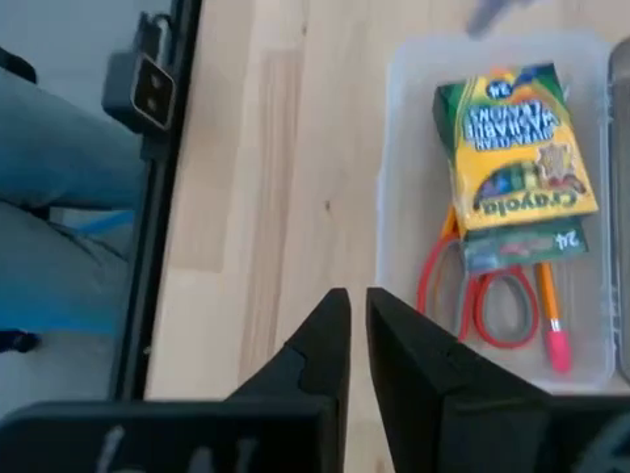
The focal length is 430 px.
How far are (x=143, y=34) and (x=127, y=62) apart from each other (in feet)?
0.118

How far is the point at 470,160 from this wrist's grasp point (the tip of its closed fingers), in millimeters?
178

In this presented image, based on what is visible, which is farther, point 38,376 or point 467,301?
point 38,376

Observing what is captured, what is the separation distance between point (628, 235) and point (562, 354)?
0.087 metres

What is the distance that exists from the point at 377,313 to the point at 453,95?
22.0 cm

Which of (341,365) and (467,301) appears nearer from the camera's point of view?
(341,365)

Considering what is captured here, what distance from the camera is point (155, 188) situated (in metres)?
0.340

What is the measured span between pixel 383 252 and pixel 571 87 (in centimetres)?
17.4

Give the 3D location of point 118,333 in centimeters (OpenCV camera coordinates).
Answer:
(-14.9, 7.3, 32.6)

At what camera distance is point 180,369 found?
312 millimetres

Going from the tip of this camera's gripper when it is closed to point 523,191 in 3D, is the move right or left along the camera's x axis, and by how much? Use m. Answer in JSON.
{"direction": "right", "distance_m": 0.109}

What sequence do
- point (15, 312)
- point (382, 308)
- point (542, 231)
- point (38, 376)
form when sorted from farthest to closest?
point (38, 376) > point (15, 312) > point (542, 231) > point (382, 308)

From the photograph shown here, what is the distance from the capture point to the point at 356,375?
0.287m

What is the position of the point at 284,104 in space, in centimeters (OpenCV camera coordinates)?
(-2.4, -10.3, 33.7)

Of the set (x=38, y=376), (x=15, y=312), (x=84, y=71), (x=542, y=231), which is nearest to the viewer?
(x=542, y=231)

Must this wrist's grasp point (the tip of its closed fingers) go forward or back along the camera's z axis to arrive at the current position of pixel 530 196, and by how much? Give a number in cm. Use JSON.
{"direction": "forward", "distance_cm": 13.6}

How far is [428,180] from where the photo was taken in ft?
0.992

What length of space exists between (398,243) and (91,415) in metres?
0.274

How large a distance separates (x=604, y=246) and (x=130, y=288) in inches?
13.14

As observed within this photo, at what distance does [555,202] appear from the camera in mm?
242

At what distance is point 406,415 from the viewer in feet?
0.250

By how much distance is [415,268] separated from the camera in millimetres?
293

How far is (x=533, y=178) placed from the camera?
0.246 m

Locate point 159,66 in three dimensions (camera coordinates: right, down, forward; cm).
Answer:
(-12.5, -13.6, 34.3)

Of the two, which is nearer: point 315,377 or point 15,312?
point 315,377

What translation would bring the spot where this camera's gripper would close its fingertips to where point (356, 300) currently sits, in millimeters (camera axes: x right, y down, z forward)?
(17, 25, 188)

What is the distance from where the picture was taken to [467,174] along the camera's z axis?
253 mm
